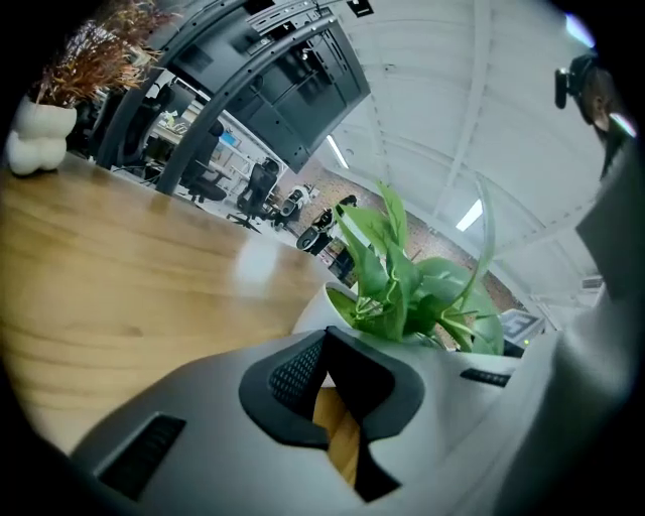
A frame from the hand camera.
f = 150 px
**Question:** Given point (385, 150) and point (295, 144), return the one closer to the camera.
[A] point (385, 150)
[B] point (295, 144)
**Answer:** [B] point (295, 144)

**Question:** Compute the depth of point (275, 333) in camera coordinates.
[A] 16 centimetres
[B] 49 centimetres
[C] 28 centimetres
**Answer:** [A] 16 centimetres

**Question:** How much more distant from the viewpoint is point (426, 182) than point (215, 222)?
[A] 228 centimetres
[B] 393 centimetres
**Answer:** [A] 228 centimetres

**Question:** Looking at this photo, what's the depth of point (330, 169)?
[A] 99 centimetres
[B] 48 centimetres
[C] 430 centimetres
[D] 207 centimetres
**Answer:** [C] 430 centimetres

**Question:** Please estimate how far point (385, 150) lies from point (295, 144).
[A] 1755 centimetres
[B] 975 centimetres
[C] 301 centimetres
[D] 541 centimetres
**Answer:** [C] 301 centimetres

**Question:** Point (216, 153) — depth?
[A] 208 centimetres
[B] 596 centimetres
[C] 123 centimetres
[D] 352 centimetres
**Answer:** [A] 208 centimetres

